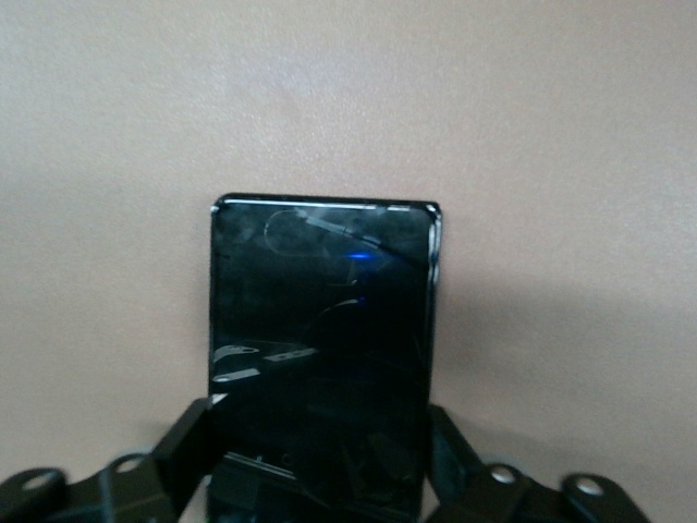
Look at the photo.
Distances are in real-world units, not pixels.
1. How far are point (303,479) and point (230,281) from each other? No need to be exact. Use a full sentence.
The vector from point (303,479) to point (230,281) has a length of 7cm.
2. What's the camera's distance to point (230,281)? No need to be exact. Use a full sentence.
From the viewpoint of this photo, point (230,281) is 13cm away.
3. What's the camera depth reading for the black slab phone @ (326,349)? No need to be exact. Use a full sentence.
Relative to the camera, the black slab phone @ (326,349) sits at a depth of 13cm.
